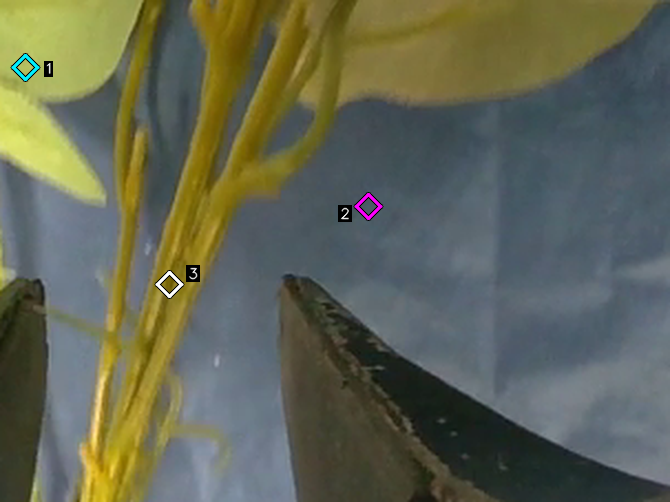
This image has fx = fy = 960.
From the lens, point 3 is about 14.0 cm away.
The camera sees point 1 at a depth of 15.3 cm.
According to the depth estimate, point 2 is 16.0 cm from the camera.
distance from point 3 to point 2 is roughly 3.8 cm
